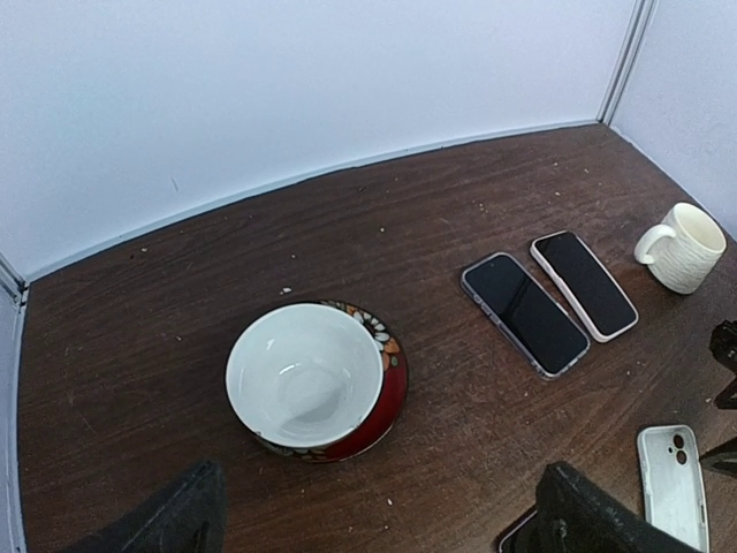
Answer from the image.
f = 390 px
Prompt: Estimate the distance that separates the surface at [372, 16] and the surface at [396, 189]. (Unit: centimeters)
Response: 23.8 cm

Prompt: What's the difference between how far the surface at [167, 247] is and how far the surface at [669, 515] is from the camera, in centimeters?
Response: 18.7 cm

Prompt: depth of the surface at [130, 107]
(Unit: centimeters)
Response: 35.9 cm

